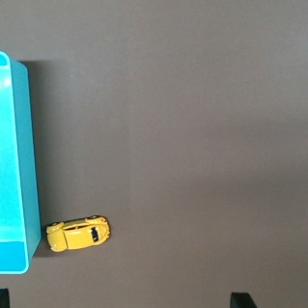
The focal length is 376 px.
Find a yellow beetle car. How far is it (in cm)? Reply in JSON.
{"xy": [77, 234], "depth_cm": 62.6}
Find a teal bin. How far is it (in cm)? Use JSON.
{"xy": [25, 168], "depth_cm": 56.7}
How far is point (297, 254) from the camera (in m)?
0.654
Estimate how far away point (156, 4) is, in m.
0.573
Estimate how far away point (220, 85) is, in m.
0.597
